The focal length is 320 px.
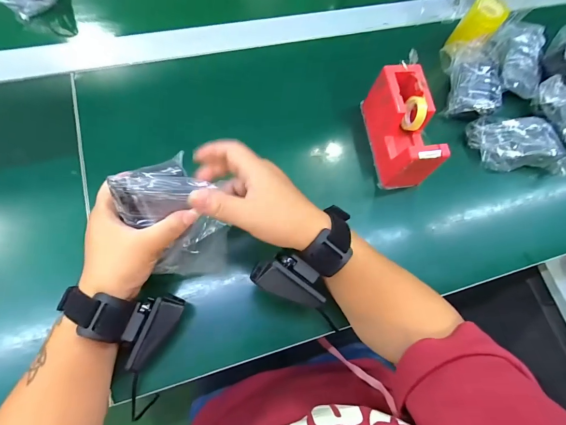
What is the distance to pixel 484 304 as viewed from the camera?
1.988ft

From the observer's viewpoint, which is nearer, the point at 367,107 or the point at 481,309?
the point at 367,107

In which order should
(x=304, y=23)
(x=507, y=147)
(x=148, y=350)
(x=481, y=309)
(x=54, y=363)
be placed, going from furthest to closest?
(x=481, y=309) → (x=304, y=23) → (x=507, y=147) → (x=148, y=350) → (x=54, y=363)

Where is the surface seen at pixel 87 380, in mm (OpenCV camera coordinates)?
(-167, 143, 269)

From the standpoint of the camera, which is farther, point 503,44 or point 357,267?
point 503,44

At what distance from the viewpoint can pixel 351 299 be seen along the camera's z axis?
31.2cm

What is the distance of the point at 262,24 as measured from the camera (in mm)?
466

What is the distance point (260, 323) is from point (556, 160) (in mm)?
446

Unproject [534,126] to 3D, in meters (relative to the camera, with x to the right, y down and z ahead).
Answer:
(0.344, -0.118, 0.433)

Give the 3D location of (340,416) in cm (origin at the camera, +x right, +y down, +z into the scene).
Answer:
(4.8, 17.0, 26.4)

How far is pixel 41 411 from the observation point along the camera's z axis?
251mm

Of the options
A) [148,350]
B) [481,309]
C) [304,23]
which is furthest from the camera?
[481,309]

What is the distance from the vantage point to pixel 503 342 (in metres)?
0.58

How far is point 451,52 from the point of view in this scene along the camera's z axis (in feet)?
1.52

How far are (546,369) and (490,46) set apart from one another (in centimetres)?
52.1

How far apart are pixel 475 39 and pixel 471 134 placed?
5.94 inches

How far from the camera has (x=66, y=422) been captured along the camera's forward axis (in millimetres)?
261

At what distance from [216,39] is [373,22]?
0.25 m

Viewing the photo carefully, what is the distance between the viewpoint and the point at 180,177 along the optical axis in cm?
28.5

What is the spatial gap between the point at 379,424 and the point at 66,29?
25.24 inches

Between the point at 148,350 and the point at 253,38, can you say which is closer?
the point at 148,350

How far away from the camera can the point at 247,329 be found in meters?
0.37

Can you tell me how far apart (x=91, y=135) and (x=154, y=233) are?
0.706 ft
